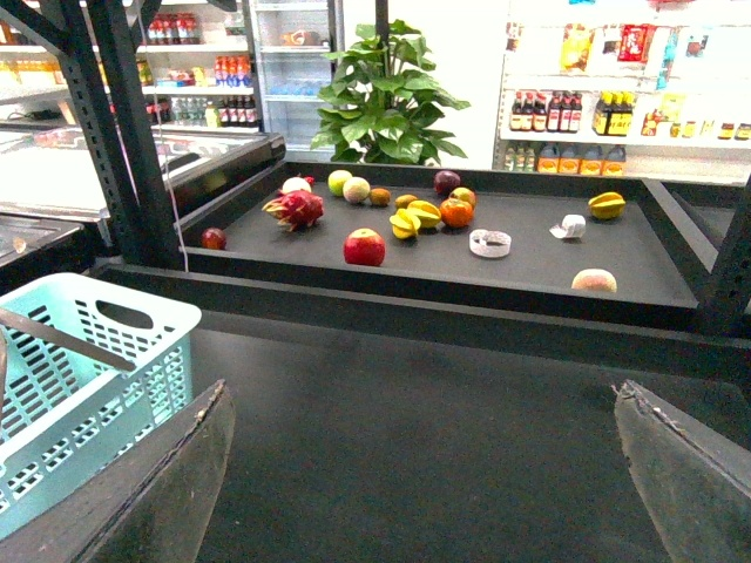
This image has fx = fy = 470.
[request] Does the basket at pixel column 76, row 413 appear on the left or right relative to the tool tip?
[reply] left
[request] please estimate depth for the basket
[reply] 43 centimeters
[request] camera view, up or down, to get the fingers pointed at the basket
[reply] down
